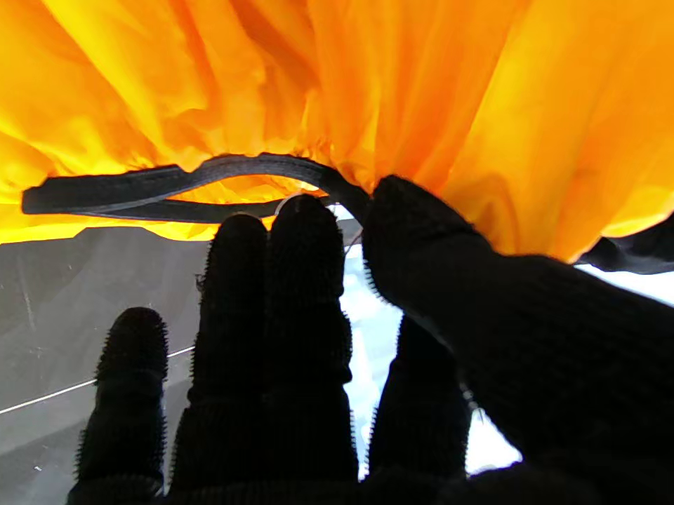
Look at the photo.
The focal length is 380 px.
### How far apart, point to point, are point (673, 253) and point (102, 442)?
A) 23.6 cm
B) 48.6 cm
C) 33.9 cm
C

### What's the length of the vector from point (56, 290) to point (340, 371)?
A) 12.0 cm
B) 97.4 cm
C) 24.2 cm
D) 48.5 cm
D

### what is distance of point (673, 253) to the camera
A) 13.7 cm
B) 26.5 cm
B

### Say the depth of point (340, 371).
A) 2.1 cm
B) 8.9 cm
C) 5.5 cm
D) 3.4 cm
B

